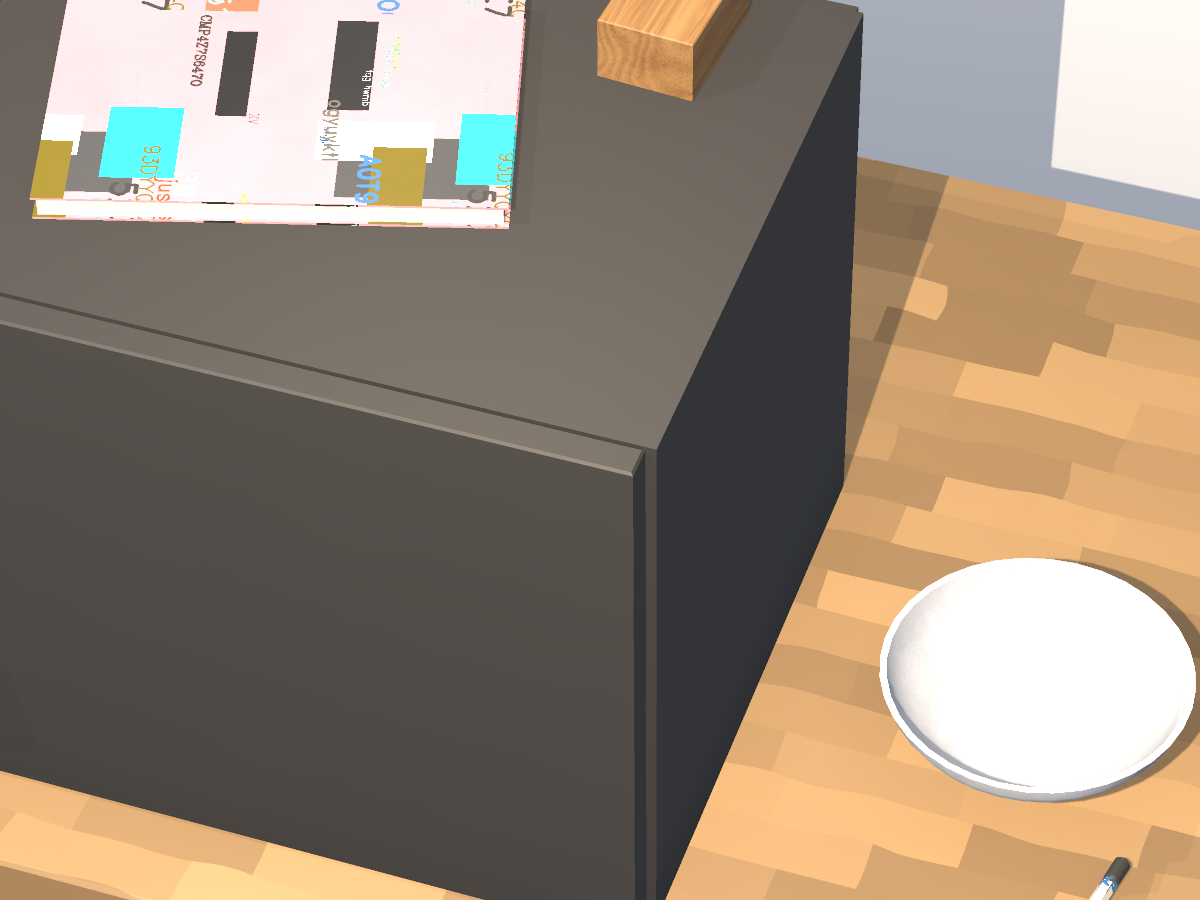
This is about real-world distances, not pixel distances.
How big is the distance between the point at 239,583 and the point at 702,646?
190mm

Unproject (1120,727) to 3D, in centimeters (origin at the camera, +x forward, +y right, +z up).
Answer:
(193.9, 22.1, -11.8)

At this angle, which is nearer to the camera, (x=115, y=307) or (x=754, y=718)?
(x=115, y=307)

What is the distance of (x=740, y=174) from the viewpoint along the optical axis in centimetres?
178.5

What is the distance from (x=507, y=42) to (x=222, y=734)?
0.997 feet

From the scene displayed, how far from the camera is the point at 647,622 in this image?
1.747 metres

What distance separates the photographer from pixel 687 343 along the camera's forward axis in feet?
5.638

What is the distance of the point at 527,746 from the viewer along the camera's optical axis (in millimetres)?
1800

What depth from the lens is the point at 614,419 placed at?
5.546ft

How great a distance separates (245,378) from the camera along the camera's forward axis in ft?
5.601

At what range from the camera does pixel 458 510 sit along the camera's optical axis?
5.630 ft

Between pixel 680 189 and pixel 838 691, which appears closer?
pixel 680 189

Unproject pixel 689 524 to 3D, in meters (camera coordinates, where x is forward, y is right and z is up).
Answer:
(1.761, 0.034, -0.029)

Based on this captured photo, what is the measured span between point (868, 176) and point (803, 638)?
0.302 m

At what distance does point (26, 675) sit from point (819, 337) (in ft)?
1.177

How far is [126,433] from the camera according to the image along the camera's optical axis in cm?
175.0
